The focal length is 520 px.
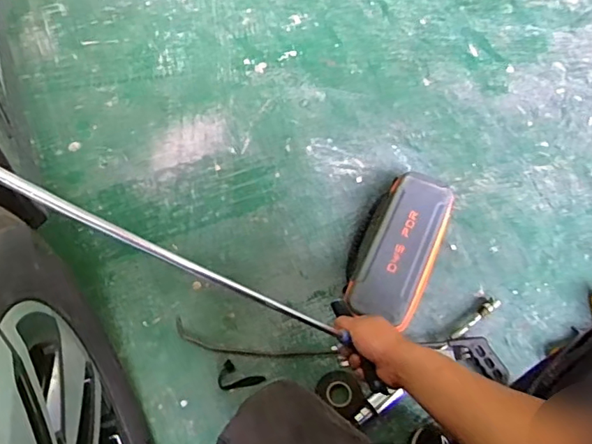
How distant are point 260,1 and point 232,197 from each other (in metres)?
0.677

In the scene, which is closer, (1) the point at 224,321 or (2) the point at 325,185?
(1) the point at 224,321

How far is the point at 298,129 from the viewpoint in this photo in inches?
50.37

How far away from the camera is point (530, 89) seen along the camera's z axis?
4.557ft

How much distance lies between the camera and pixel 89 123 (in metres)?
1.252

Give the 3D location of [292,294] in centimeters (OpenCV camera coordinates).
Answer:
(-0.9, 14.6, 105.6)

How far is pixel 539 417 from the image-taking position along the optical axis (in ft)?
1.734

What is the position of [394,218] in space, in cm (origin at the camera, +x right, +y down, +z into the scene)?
(20.2, -0.6, 108.4)

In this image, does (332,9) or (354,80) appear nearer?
(354,80)

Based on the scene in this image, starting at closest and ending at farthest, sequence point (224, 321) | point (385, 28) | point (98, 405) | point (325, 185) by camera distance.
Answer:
point (98, 405)
point (224, 321)
point (325, 185)
point (385, 28)

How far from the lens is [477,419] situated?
0.567m

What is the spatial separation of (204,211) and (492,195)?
0.650 metres

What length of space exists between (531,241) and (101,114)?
104.0cm

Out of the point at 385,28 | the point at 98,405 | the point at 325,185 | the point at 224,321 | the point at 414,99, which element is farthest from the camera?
the point at 385,28

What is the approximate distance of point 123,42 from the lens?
138.5cm

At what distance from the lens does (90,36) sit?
139.1 centimetres

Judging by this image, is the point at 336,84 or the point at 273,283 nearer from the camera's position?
the point at 273,283

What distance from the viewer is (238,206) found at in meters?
1.157

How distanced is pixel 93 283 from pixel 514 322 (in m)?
0.841

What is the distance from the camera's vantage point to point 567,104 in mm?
1378

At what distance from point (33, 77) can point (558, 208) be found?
51.79 inches

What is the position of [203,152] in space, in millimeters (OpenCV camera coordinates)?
(-220, -165, 1226)

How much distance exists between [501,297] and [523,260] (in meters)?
0.106
